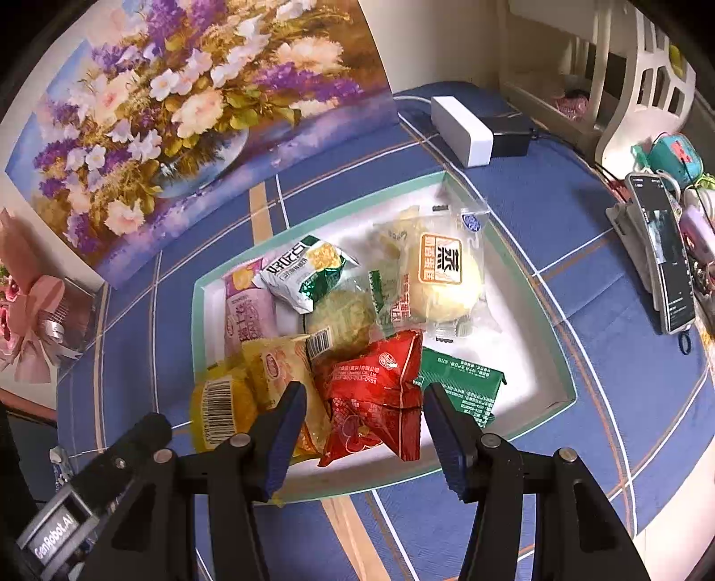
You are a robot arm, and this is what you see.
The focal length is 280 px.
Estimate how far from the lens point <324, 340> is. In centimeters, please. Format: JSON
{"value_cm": 19.6}
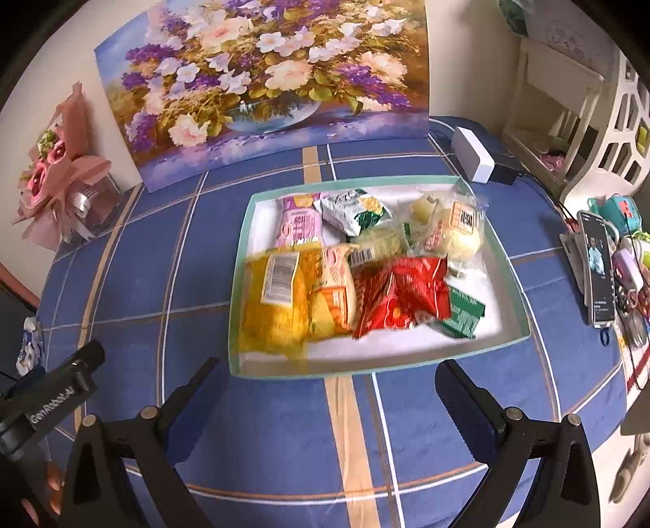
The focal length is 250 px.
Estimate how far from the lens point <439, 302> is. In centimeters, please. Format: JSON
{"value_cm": 16.1}
